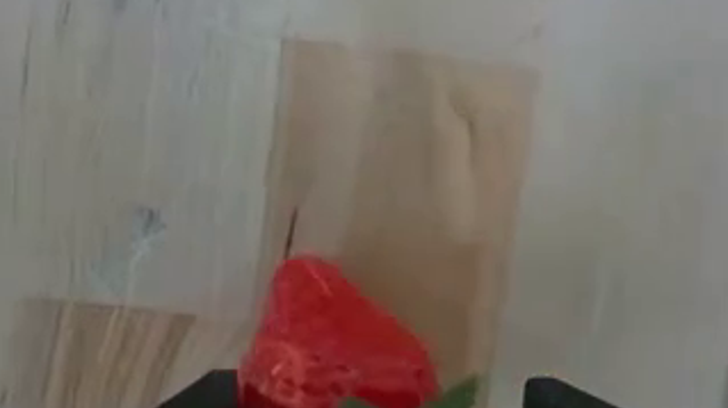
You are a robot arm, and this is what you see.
<question>Which of pixel [692, 30] or the small red strawberry at [325, 365] is the shorter distance from the camera? Tell me briefly.</question>
<answer>The small red strawberry at [325, 365].</answer>
<question>Depth reading at pixel [62, 174]? No need to be exact. Tell me briefly.</question>
<answer>It's roughly 5 inches from the lens.</answer>
<question>Depth of pixel [596, 165] from the viewer? No need to be exact. Tell me briefly.</question>
<answer>About 5 inches from the camera.</answer>
<question>What depth would a depth sensor at the camera report for pixel [398, 402]? No need to be exact. Tell me briefly.</question>
<answer>I'd say 4 inches.</answer>
<question>Please report the distance between the lens and pixel [149, 142]. No need to be exact. Tell me briefly.</question>
<answer>5 inches or so.</answer>
<question>Tell me the distance from the camera to pixel [573, 379]. No need to be exact. Tell me briefly.</question>
<answer>Depth: 5 inches.</answer>
<question>How far does pixel [535, 276] lie from the point of view of this shot? No need to be exact. Tell me briefly.</question>
<answer>The depth is 5 inches.</answer>
<question>Could you tell me how far apart pixel [573, 379] and the small red strawberry at [325, 365] really are? No need to be exact. Tell me briefly.</question>
<answer>Roughly 2 inches in a straight line.</answer>
